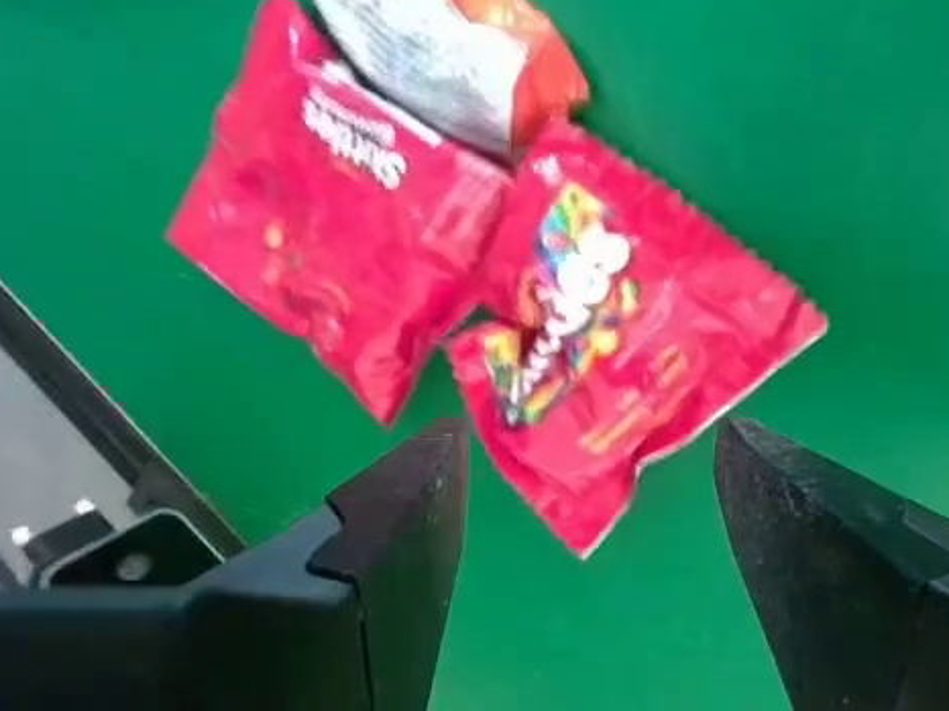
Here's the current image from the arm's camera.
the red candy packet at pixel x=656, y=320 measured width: 7 centimeters.
